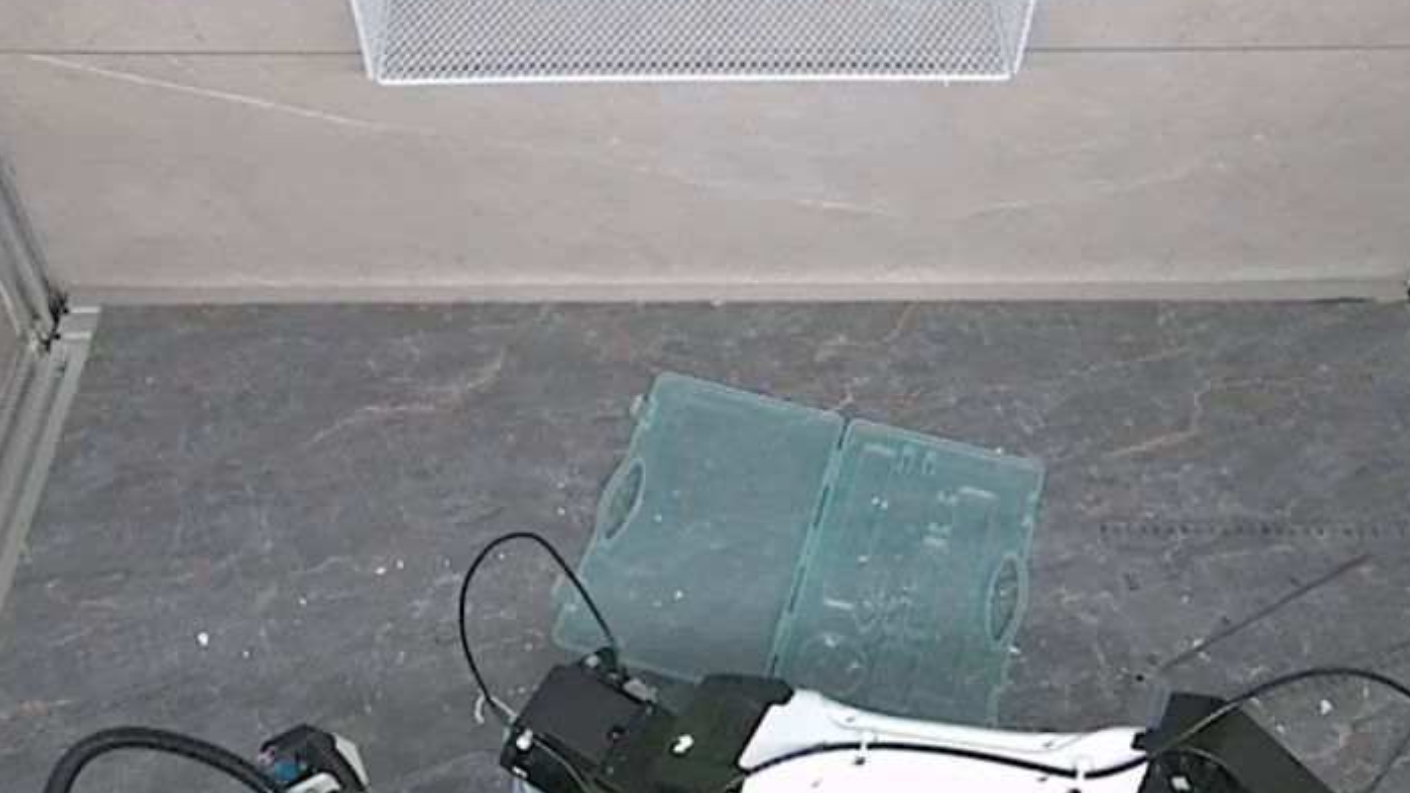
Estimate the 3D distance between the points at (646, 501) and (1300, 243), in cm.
60.8
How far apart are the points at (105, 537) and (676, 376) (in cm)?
44.9
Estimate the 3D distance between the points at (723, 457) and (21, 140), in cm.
60.1
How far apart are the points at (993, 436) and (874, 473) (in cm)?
10.4
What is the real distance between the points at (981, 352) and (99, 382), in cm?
71.3
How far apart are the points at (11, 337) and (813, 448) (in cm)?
69.1
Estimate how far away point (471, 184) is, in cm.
118.2
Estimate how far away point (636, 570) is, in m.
1.062
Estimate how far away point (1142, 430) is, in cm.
114.5
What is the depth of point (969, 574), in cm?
106.0
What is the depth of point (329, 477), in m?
1.119
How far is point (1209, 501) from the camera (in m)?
1.106
